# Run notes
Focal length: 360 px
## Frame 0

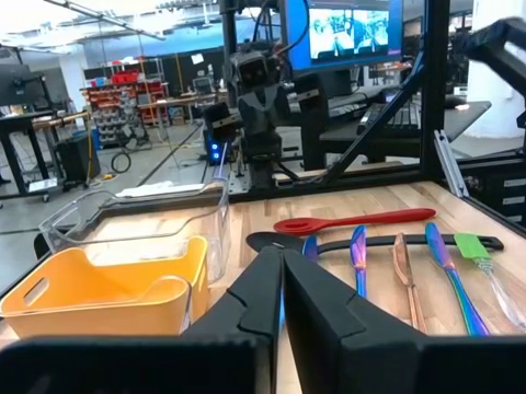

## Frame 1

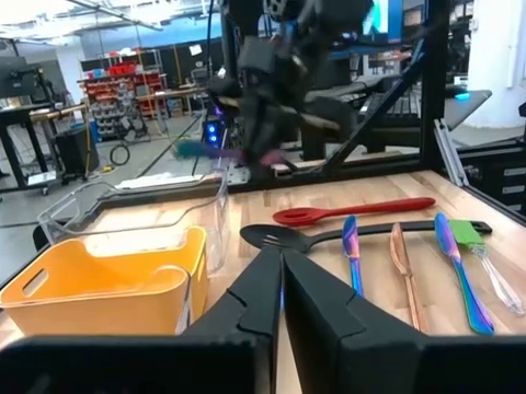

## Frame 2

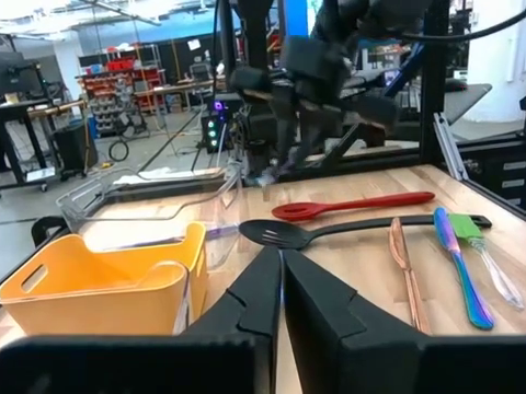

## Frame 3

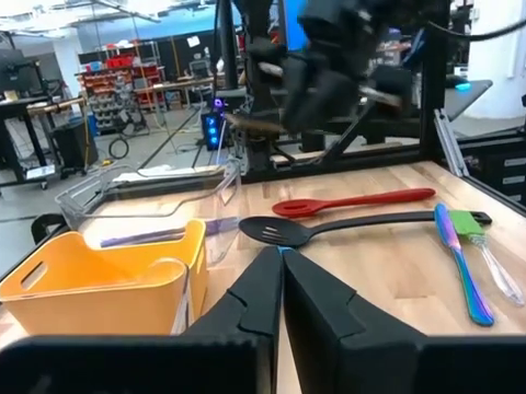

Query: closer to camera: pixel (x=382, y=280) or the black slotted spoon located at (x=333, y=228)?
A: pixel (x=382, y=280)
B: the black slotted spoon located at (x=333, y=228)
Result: A
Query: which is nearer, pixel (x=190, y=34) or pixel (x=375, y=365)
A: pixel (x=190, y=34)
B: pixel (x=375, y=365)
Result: B
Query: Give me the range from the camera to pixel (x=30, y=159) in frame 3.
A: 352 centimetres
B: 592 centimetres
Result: A
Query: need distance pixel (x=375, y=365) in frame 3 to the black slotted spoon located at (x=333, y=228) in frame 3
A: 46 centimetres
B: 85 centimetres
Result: A
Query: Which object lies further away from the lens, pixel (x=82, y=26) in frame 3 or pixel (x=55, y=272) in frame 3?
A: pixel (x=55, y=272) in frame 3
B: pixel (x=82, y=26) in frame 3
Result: B
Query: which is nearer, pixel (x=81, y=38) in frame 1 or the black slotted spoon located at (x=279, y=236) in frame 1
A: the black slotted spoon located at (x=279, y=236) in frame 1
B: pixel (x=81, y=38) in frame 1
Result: A
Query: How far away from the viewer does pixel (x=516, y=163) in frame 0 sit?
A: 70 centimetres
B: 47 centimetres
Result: A
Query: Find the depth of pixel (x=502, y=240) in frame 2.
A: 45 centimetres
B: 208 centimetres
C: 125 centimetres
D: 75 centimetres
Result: A
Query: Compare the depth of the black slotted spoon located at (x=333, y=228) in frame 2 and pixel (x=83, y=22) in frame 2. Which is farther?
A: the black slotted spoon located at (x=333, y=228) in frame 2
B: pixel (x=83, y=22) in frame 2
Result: B
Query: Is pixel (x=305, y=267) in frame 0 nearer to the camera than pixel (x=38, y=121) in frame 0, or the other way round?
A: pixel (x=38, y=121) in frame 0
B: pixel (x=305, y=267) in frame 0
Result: B
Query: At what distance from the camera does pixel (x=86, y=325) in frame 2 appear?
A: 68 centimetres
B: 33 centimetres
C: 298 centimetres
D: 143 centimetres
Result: B
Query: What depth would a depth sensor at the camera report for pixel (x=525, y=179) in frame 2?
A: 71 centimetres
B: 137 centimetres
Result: A
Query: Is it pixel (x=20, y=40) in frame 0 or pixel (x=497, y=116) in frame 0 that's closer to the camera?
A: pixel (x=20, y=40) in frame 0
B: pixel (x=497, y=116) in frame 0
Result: B
